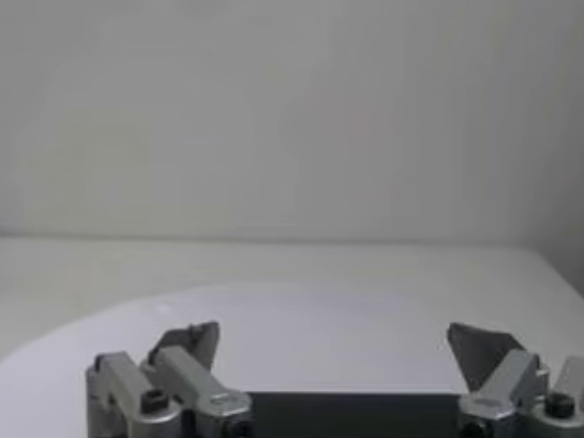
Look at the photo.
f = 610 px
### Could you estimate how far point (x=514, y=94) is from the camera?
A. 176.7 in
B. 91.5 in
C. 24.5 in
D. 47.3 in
C

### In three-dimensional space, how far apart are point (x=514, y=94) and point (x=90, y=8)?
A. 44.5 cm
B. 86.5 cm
A

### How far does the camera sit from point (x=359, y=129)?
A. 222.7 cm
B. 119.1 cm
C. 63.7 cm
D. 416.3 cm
C

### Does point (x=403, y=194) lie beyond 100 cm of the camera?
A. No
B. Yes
A

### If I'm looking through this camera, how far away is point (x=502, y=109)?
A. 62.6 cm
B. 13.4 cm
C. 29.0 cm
A

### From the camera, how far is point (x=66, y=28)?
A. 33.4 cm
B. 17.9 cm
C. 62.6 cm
C

